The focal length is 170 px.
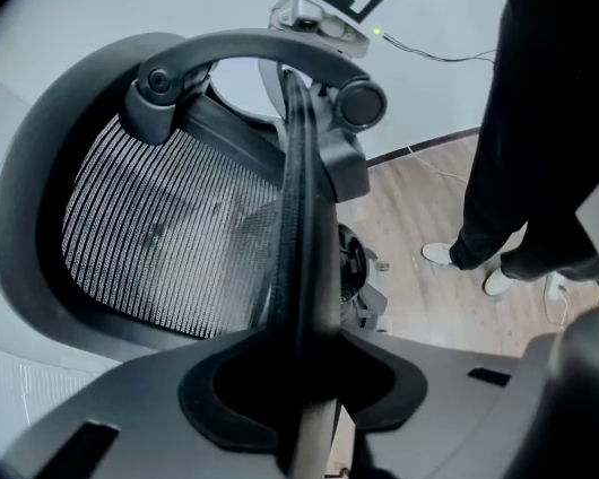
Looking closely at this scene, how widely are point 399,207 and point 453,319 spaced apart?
77.5 cm

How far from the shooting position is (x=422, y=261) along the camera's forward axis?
88.2cm

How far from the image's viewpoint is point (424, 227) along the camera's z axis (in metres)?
0.94

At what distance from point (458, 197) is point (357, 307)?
1.07 meters

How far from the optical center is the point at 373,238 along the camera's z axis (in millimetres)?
1090

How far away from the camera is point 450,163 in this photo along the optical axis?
3.108 ft

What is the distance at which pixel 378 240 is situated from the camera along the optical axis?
106.9 centimetres

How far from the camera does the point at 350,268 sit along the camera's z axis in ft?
1.02

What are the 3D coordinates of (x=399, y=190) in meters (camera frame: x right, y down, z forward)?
(0.712, -0.360, 1.100)

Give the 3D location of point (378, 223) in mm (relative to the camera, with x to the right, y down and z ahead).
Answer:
(539, -117, 1109)

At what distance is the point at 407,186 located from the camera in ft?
3.53

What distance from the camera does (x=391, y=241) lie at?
1.02 m

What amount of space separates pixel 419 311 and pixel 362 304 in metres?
0.61

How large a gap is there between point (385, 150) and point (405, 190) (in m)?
0.39

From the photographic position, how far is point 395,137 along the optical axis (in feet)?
3.63

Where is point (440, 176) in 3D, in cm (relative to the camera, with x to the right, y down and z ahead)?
(98.4, -45.6, 96.5)

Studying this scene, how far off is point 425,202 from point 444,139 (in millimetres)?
630
